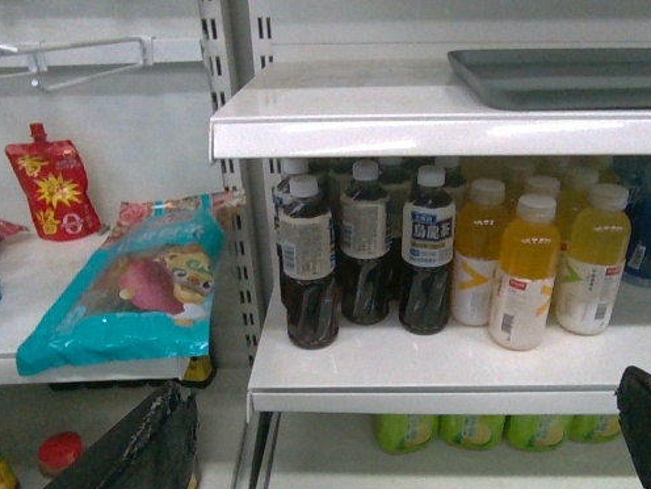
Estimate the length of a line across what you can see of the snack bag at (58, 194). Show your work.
Real size ≈ 17.6 cm
Edge pixels: (30, 124), (76, 239)
Size in the image = √((76 - 30)² + (239 - 124)²) = 124 px
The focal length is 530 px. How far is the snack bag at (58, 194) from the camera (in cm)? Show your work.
Distance = focal length · real size / size in the image = 530 · 17.6 / 124 = 75.2 cm
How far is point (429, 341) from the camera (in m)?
0.668
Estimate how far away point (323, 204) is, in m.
0.594
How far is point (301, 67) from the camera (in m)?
0.701
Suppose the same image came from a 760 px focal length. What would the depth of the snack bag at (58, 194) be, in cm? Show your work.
Distance = focal length · real size / size in the image = 760 · 17.6 / 124 = 107.9 cm
